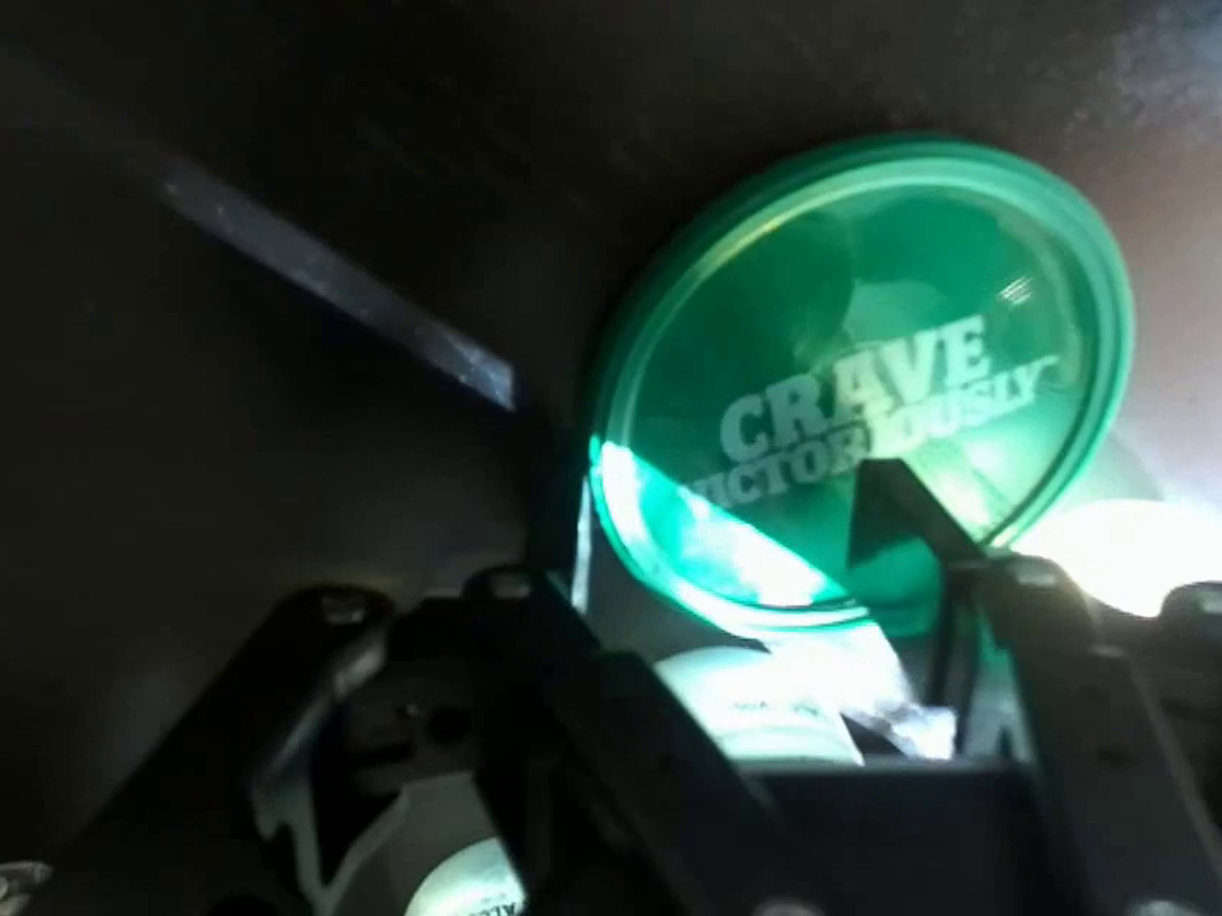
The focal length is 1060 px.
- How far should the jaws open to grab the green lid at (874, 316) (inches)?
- 3.4 in
